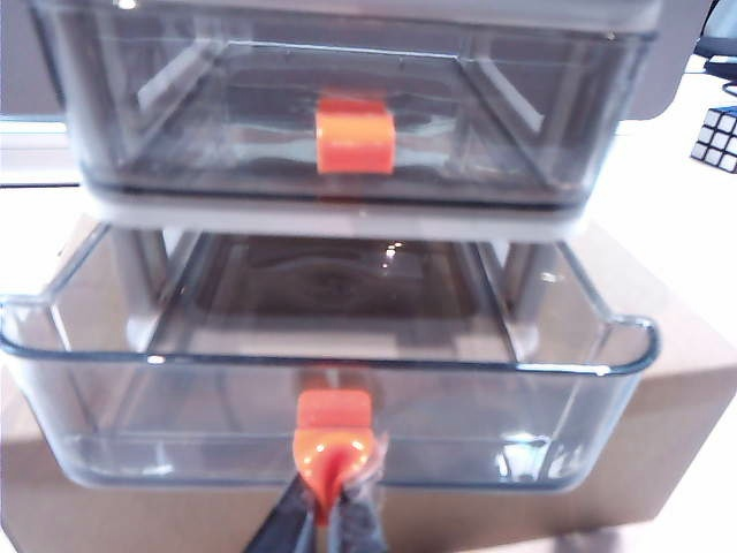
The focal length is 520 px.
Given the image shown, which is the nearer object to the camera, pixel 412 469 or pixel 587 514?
pixel 412 469

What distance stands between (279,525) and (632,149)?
0.677 metres

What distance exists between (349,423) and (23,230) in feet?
1.187

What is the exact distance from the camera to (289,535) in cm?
7.8

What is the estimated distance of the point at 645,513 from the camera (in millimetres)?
223

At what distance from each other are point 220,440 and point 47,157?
467 millimetres

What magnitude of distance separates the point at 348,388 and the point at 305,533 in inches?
1.54

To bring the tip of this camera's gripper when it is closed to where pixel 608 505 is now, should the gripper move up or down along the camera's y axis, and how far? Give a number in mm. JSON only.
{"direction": "down", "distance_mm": 55}

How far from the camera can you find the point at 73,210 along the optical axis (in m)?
0.403

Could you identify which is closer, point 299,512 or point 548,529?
point 299,512

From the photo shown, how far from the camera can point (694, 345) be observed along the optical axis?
0.180 meters

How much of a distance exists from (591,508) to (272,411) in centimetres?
15.8

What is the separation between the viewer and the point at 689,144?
67.5 centimetres

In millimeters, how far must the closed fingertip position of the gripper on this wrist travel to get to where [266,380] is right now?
29

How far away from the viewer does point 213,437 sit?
124 millimetres

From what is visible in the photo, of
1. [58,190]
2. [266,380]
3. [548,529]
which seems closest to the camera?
[266,380]

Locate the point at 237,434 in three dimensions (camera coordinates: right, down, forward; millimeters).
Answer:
(-33, 37, 123)

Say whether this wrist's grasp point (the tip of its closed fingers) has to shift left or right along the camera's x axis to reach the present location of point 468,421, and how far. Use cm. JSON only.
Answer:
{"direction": "right", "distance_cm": 3.1}

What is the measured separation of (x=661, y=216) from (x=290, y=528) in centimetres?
49.9

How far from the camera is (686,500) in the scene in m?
0.233

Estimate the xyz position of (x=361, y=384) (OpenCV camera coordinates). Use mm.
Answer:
(-4, 23, 115)

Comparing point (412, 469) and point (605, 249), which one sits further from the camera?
point (605, 249)

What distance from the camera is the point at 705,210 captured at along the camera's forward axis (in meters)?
0.507

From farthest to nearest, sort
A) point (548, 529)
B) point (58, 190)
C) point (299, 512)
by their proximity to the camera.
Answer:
1. point (58, 190)
2. point (548, 529)
3. point (299, 512)

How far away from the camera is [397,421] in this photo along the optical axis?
12.1 centimetres

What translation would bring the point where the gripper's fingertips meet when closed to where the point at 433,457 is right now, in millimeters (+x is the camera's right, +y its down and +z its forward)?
(23, 6, 34)

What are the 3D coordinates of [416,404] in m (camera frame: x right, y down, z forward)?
(0.009, 0.029, 0.120)
